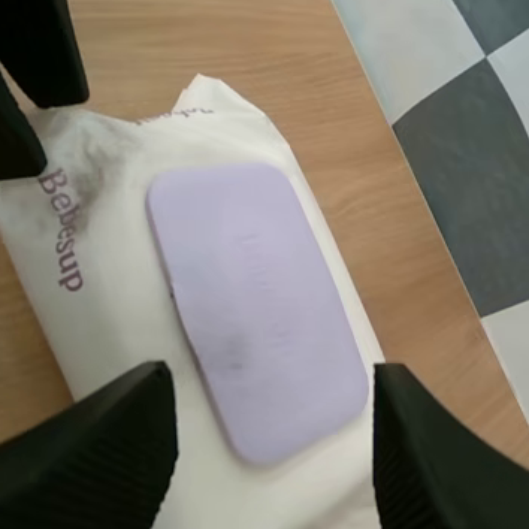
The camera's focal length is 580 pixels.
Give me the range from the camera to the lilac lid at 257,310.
20.9 cm
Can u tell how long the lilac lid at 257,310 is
10.8 cm
